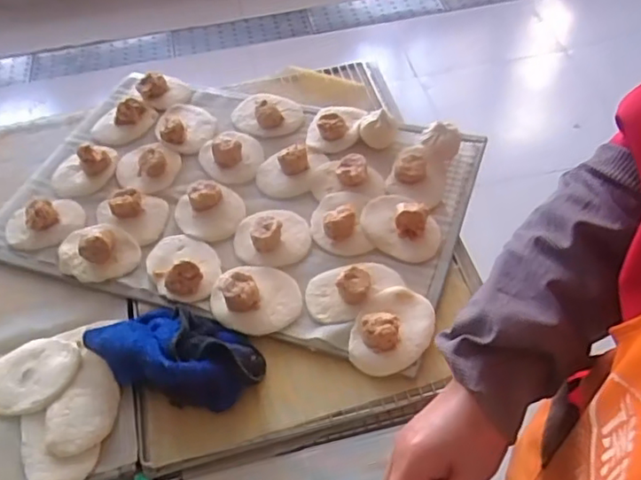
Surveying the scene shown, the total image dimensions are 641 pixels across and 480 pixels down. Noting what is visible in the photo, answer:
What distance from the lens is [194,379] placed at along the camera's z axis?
601 millimetres

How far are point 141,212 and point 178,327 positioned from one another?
0.23m

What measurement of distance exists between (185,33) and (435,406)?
2.47m

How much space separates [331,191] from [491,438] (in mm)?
462

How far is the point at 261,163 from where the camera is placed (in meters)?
0.85

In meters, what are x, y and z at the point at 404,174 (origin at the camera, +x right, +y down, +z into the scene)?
(0.113, -0.087, 0.778)

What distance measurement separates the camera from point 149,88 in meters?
0.94

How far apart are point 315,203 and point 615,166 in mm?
436

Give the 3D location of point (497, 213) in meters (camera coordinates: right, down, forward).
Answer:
(0.691, -0.102, 2.262)

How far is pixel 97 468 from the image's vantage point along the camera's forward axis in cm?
59.5

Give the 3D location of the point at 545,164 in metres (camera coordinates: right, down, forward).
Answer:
(0.882, -0.297, 2.266)

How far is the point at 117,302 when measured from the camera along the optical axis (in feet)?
2.39

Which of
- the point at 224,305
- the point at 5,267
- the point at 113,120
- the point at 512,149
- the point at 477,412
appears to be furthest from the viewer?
the point at 512,149

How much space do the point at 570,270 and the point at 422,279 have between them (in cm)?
29.8

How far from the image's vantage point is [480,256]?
2.17 meters

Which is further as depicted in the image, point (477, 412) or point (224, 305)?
point (224, 305)

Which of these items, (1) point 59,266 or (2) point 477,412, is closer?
(2) point 477,412

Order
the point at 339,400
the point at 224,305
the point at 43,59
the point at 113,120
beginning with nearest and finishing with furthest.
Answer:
the point at 339,400 < the point at 224,305 < the point at 113,120 < the point at 43,59

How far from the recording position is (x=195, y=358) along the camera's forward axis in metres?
0.61

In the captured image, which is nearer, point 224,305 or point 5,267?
point 224,305

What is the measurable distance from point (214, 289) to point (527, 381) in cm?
39.4

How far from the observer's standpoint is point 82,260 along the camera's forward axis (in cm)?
74.6

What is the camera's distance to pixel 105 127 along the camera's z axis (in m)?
0.92
